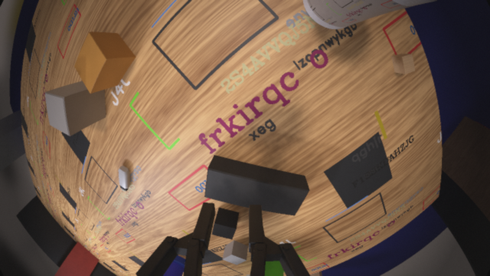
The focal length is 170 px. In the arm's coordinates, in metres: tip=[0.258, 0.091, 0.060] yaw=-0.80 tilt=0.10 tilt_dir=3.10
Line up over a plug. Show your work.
Plug: at (124, 178)
Spot straight below the gripper: (244, 149)
Offset right in the picture ≈ -0.205 m
Offset up in the picture ≈ -0.066 m
Picture right, in the arm's axes = (cos(yaw), sin(yaw)) = (cos(-0.80), sin(-0.80)) = (0.697, -0.717)
Picture up, in the arm's axes = (-sin(yaw), cos(yaw)) = (0.717, 0.697)
Move = offset right × picture right + offset up × picture up = -0.205 × (0.697, -0.717) + (-0.066) × (0.717, 0.697) = (-0.190, 0.101) m
Target = tip + move = (0.258, 0.091) + (-0.190, 0.101) = (0.068, 0.192) m
Length of the move = √((-0.190)² + 0.101²) = 0.215 m
Lined up before the move (within 0.02 m)? 0.215 ≥ 0.02, so no
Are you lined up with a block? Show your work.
Block: at (255, 185)
Spot straight below the gripper: (244, 149)
Offset right in the picture ≈ 0.017 m
Offset up in the picture ≈ -0.029 m
Picture right, in the arm's axes = (cos(yaw), sin(yaw)) = (cos(-0.80), sin(-0.80)) = (0.697, -0.717)
Picture up, in the arm's axes = (-sin(yaw), cos(yaw)) = (0.717, 0.697)
Move = offset right × picture right + offset up × picture up = 0.017 × (0.697, -0.717) + (-0.029) × (0.717, 0.697) = (-0.009, -0.032) m
Target = tip + move = (0.258, 0.091) + (-0.009, -0.032) = (0.249, 0.059) m
Length of the move = √((-0.009)² + (-0.032)²) = 0.033 m
Lined up (within 0.02 m)? 0.033 ≥ 0.02, so no
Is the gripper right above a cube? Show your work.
Cube: at (225, 223)
Spot straight below the gripper: (244, 149)
Offset right in the picture ≈ -0.024 m
Offset up in the picture ≈ -0.111 m
Picture right, in the arm's axes = (cos(yaw), sin(yaw)) = (cos(-0.80), sin(-0.80)) = (0.697, -0.717)
Picture up, in the arm's axes = (-sin(yaw), cos(yaw)) = (0.717, 0.697)
Move = offset right × picture right + offset up × picture up = -0.024 × (0.697, -0.717) + (-0.111) × (0.717, 0.697) = (-0.096, -0.060) m
Target = tip + move = (0.258, 0.091) + (-0.096, -0.060) = (0.162, 0.031) m
Length of the move = √((-0.096)² + (-0.060)²) = 0.113 m
Lined up (within 0.02 m)? 0.113 ≥ 0.02, so no
